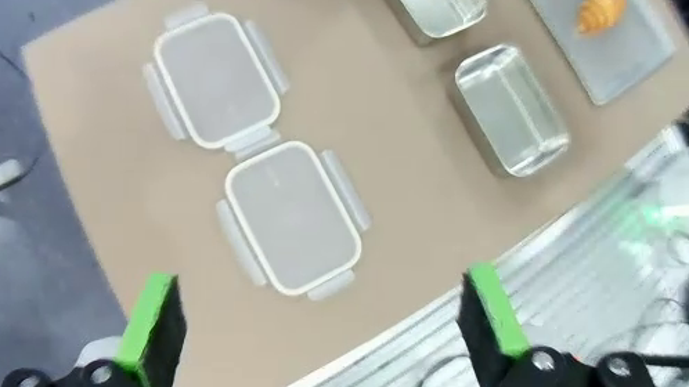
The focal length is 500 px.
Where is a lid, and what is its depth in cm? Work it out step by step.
Position in the image: (292, 217)
Endpoints: (259, 154), (325, 279)
Span in pixels = √((325 - 259)² + (279 - 154)²) = 141 px
Real span ≈ 18.7 cm
Depth = focal length × real span / span in pixels = 500 × 18.7 / 141 = 66.3 cm
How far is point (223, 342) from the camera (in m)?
0.600
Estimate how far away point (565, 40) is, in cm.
80.9
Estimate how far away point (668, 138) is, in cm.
97.3
